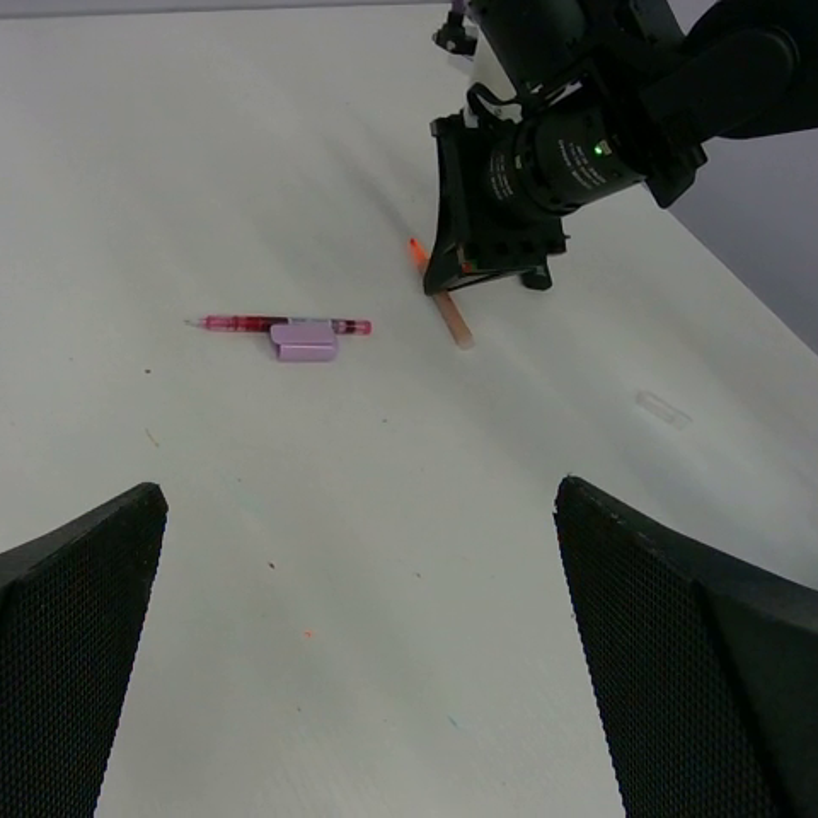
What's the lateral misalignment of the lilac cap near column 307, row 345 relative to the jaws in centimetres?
left by 3.3
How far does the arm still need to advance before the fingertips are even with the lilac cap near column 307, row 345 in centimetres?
22.1
